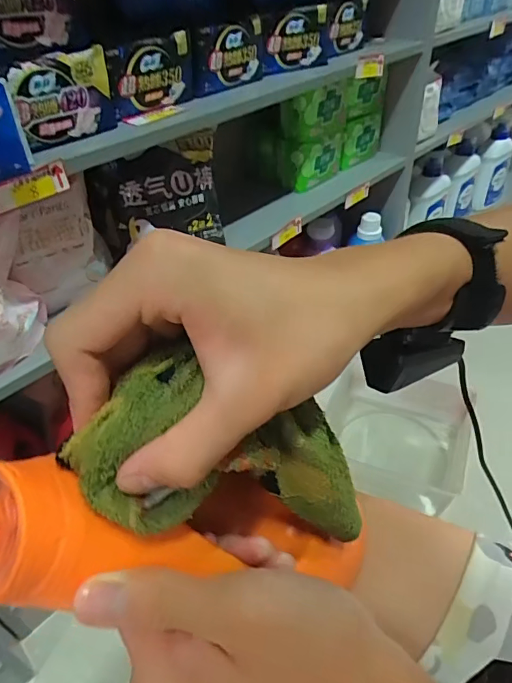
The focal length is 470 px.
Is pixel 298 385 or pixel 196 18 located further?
pixel 196 18

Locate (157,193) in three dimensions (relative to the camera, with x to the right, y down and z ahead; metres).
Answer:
(-0.150, -0.224, 0.714)

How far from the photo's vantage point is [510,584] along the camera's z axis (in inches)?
15.21

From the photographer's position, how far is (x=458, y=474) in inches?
45.01

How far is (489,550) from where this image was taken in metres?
0.413

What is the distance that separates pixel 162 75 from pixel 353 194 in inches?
19.86

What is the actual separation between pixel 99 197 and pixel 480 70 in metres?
1.225

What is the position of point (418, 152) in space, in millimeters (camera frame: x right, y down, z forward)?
(409, -474, 1182)

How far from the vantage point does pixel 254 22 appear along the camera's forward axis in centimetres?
72.1

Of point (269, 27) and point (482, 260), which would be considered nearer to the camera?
point (482, 260)

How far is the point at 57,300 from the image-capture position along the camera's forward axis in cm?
70.8

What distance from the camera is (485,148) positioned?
159.8cm

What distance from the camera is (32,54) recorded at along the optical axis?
1.694ft

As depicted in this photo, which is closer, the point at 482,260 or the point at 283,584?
the point at 283,584

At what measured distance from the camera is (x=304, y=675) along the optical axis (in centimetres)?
18.0

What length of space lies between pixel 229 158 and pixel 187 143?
27.3cm

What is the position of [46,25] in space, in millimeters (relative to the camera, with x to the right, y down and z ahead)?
(-231, -349, 519)

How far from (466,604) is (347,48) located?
940 millimetres

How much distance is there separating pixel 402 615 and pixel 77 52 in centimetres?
66.9

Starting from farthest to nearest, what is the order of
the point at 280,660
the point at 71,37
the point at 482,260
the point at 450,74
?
the point at 450,74 > the point at 71,37 > the point at 482,260 > the point at 280,660

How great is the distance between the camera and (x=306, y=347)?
18.0 centimetres

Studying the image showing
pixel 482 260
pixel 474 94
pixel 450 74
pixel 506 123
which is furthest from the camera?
pixel 506 123

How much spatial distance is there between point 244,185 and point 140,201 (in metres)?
0.412
